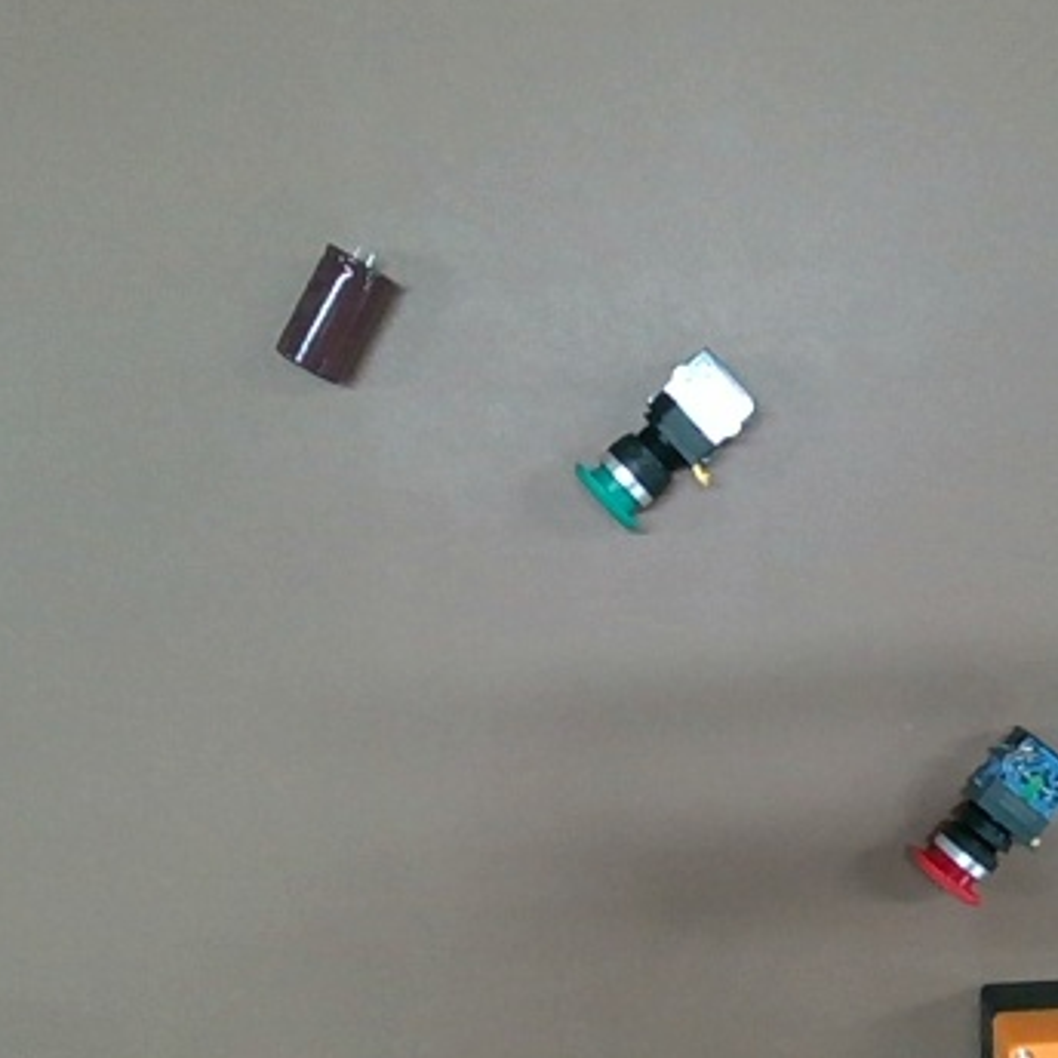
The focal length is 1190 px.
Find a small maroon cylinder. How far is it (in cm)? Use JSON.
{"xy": [342, 306], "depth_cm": 49.8}
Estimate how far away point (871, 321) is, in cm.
51.6
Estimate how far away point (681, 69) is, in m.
0.500
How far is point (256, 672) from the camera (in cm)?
54.8
